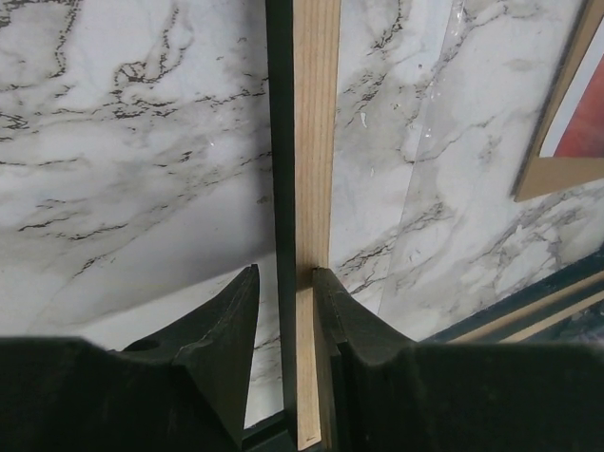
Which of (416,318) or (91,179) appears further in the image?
(416,318)

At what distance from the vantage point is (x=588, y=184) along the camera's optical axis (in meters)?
0.265

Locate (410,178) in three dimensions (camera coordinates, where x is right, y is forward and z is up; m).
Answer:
(0.052, 0.179, 0.023)

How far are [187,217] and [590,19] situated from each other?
0.205 metres

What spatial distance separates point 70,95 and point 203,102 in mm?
36

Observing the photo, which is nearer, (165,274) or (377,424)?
(377,424)

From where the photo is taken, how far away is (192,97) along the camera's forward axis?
0.383 ft

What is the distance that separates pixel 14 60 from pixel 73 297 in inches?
3.06

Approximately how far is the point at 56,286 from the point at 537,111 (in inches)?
9.32

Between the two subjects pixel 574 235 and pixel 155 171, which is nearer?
pixel 155 171

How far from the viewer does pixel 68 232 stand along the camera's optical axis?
119 mm

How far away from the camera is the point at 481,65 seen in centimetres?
16.4

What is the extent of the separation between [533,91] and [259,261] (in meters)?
0.162

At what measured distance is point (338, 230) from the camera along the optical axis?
0.174m

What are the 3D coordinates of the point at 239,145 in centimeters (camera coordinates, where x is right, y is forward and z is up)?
(-2.2, 13.2, 2.8)

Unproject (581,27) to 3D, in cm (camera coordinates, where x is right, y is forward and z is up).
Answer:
(13.3, 17.6, 9.5)

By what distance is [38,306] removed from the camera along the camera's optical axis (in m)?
0.127

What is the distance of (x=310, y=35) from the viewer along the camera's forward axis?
0.359 feet

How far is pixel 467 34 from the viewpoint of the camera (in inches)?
6.00

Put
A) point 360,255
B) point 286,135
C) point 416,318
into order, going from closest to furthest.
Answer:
1. point 286,135
2. point 360,255
3. point 416,318

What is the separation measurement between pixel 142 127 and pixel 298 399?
15.4cm

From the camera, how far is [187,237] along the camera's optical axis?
5.53 inches

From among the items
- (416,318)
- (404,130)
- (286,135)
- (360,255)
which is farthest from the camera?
(416,318)
